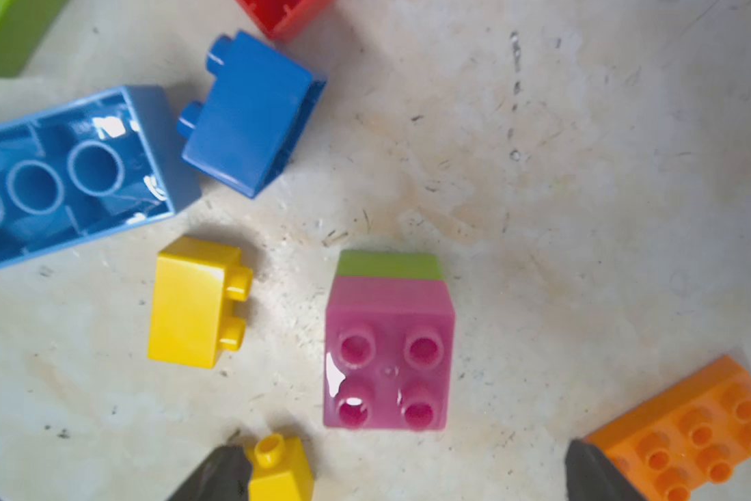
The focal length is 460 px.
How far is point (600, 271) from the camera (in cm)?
15.0
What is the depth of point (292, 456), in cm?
15.0
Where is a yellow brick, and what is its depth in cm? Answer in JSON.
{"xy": [206, 280], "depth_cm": 12.9}
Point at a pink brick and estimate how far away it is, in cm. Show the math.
Pixel: (387, 317)
Endpoints: (325, 351), (451, 356)
Size in the image = sqrt((451 - 325)^2 + (356 - 351)^2) = 126 px
Real size ≈ 3.0 cm
Depth = focal length * real size / size in the image = 460 * 3.0 / 126 = 11.0 cm
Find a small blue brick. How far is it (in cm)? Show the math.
Pixel: (242, 129)
Endpoints: (213, 177), (276, 51)
Size in the image = sqrt((276 - 213)^2 + (177 - 51)^2) = 141 px
Real size ≈ 3.1 cm
Depth = focal length * real size / size in the image = 460 * 3.1 / 141 = 10.1 cm
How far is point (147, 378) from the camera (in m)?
0.151
